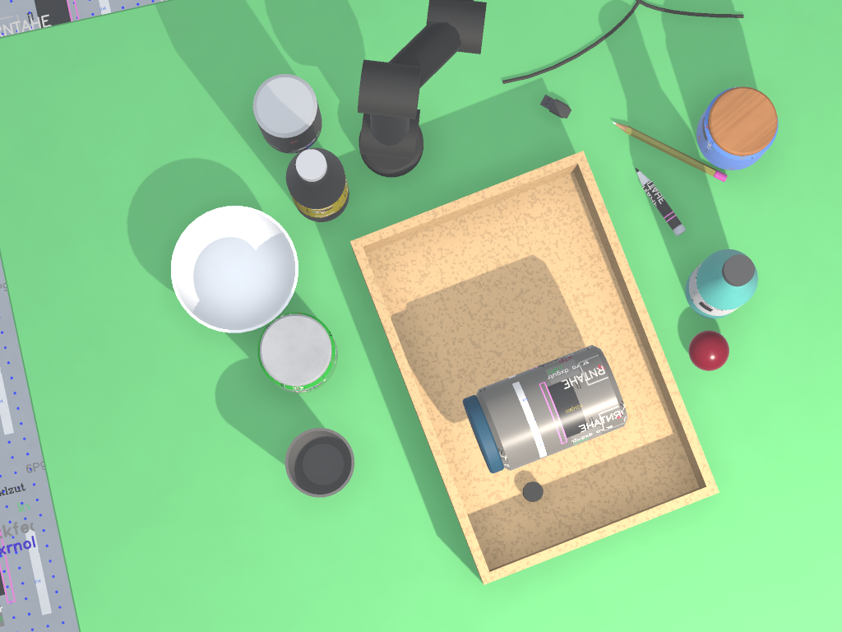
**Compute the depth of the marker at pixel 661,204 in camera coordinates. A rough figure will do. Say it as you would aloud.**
Two hundred seventy-one centimetres.

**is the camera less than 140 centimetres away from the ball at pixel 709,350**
No.

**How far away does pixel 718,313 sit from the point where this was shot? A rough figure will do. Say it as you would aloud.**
Two hundred sixty-four centimetres.

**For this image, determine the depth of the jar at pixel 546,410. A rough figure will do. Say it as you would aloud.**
Two hundred fifty-eight centimetres.

